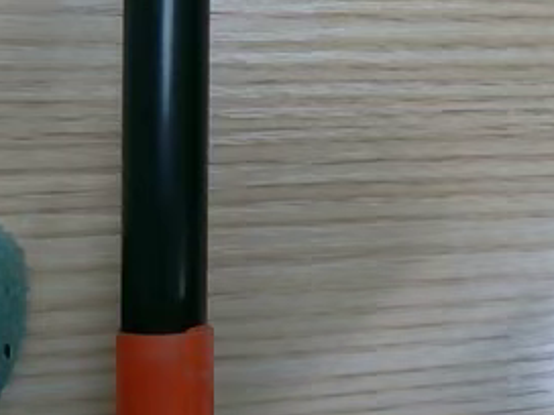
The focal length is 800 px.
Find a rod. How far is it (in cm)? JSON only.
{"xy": [168, 55], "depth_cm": 10.3}
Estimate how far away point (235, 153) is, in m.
0.135
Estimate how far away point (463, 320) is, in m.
0.150
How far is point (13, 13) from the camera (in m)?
0.123
